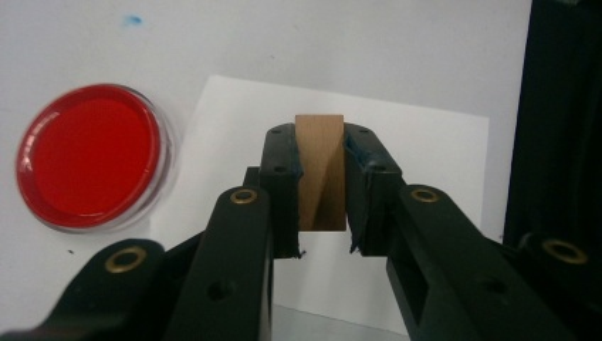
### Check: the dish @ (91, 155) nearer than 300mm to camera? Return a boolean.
True

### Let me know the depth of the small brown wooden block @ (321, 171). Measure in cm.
10.2cm

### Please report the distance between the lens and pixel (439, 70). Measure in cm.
16.3cm

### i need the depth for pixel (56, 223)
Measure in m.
0.147m

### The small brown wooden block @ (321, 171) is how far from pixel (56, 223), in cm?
13.5cm

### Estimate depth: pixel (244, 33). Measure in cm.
17.9cm

